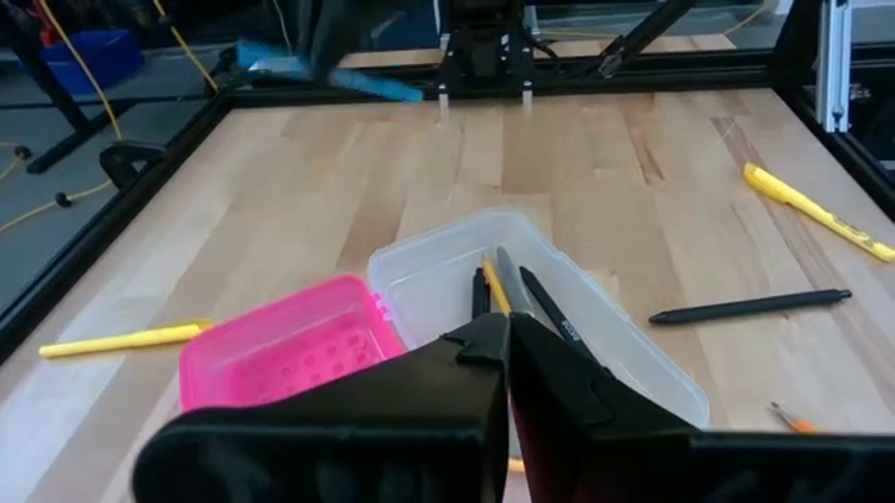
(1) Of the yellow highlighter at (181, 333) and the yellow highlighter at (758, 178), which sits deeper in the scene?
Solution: yellow highlighter at (758, 178)
